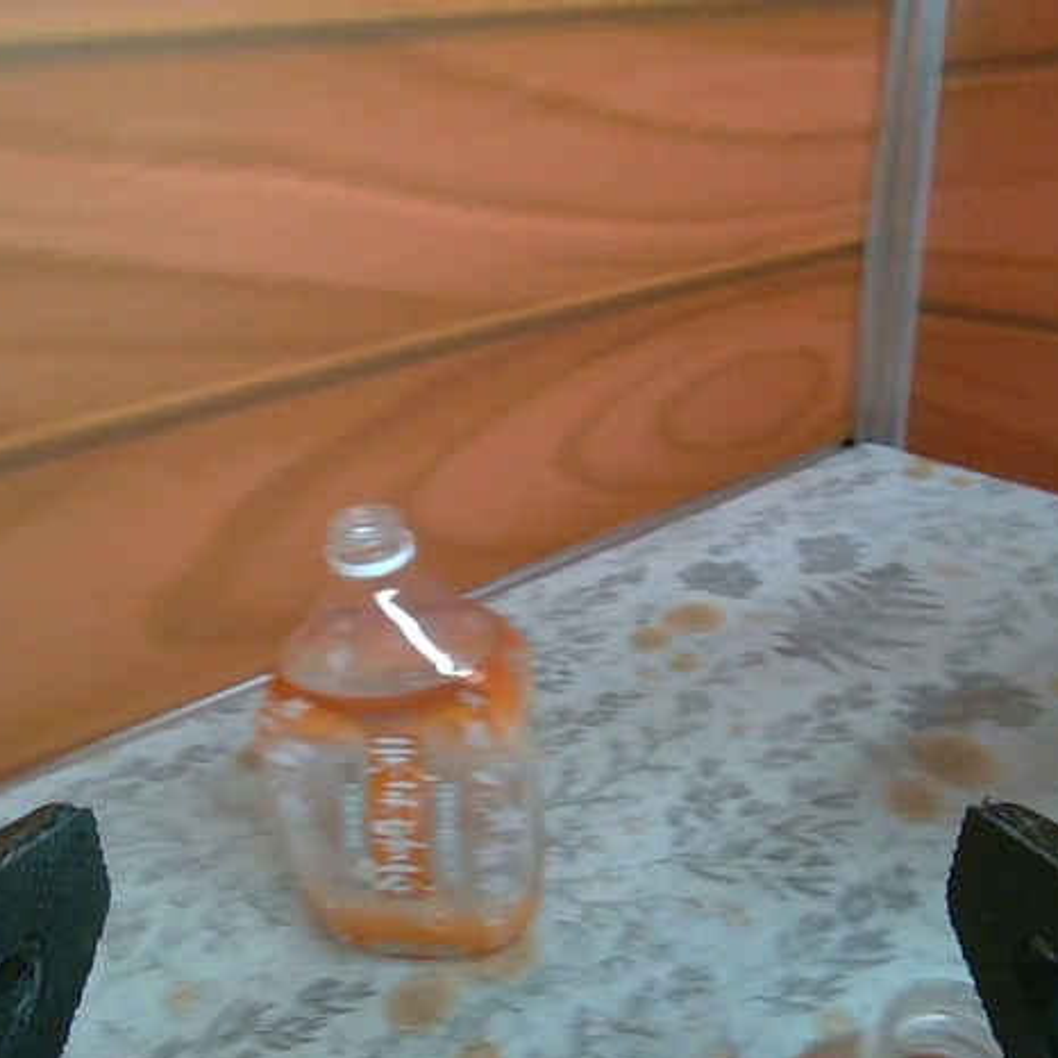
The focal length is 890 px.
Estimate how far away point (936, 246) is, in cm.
80.6
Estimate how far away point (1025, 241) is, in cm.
73.9
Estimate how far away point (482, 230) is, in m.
0.63
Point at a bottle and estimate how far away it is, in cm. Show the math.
Position in the image: (396, 709)
Endpoints: (259, 743), (527, 724)
Span in pixels = √((527 - 259)² + (743 - 724)²) = 269 px
True span ≈ 10.5 cm
Depth = focal length × true span / span in pixels = 890 × 10.5 / 269 = 34.7 cm
